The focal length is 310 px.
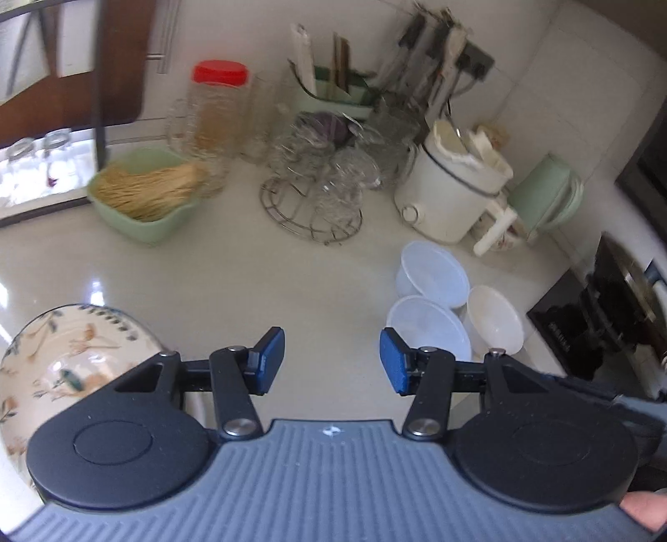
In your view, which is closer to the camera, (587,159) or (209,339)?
(209,339)

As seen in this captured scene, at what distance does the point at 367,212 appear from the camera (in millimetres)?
555

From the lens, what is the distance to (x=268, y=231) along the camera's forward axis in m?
0.44

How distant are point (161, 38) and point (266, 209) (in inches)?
12.72

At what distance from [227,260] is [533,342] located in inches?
21.16

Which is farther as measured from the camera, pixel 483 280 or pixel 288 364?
pixel 483 280

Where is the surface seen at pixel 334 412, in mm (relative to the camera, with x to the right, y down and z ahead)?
(0, 154, 302)

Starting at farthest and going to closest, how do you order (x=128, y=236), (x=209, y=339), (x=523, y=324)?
(x=523, y=324), (x=128, y=236), (x=209, y=339)

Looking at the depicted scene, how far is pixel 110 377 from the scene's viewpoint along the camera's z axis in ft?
0.69

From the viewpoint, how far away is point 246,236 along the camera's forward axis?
0.42m

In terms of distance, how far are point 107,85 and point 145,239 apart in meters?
0.24

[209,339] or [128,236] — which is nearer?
[209,339]

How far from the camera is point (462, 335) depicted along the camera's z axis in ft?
1.23

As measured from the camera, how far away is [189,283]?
0.34 metres

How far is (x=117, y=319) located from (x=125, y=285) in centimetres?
8.4

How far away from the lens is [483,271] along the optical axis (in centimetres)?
57.4

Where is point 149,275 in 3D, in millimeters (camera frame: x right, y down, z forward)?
(-213, 15, 320)

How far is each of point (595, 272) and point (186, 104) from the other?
0.88 m

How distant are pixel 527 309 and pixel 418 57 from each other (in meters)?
0.57

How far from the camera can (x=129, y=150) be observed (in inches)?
17.71

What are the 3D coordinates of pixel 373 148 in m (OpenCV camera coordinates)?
(0.072, -0.211, 0.557)

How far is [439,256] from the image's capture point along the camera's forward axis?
0.48 m

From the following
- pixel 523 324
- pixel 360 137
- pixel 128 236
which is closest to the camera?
pixel 128 236
